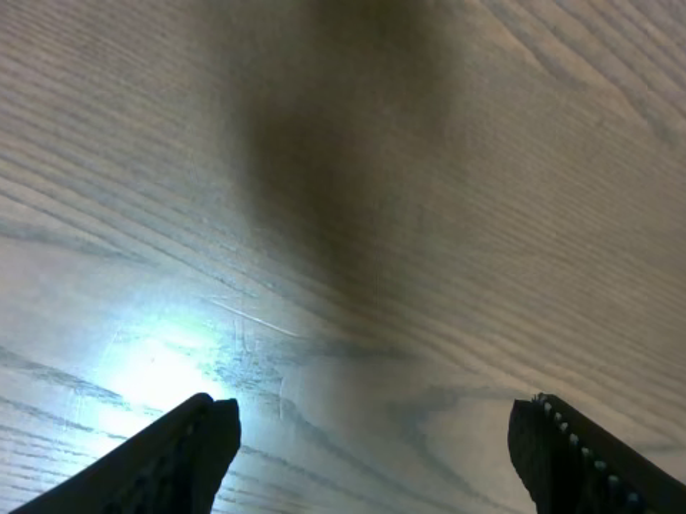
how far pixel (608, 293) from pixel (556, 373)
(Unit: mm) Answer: 61
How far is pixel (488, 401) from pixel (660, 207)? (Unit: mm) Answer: 169
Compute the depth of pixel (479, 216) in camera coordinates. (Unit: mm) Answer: 261
